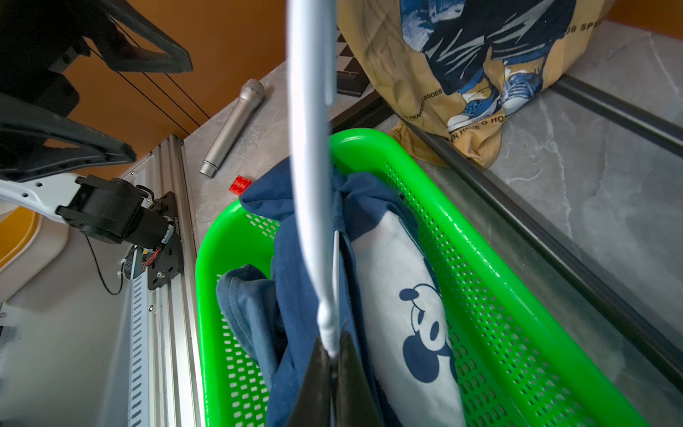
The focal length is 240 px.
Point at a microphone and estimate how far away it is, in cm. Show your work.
Pixel: (250, 98)
Edges: (208, 176), (258, 80)
Span in pixels = √((258 − 208)² + (176 − 80)²) = 108 px
Physical span ≈ 23.0 cm
Distance from the camera = focal length × physical span ÷ span in pixels = 240 × 23.0 ÷ 108 = 51.1 cm
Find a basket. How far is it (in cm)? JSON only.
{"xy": [530, 380], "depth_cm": 17.9}
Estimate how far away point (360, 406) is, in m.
0.061
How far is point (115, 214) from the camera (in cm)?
38.1
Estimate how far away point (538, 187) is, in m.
0.277
